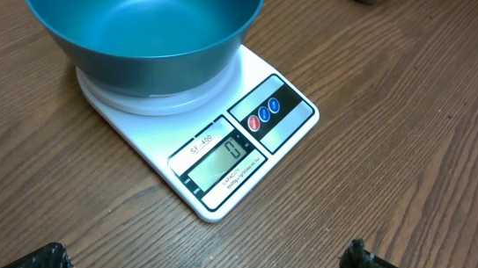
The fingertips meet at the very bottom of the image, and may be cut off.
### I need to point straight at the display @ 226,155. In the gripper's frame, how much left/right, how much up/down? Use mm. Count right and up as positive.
[+15, -28]

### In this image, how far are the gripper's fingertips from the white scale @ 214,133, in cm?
15.5

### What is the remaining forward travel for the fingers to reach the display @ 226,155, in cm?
14.2

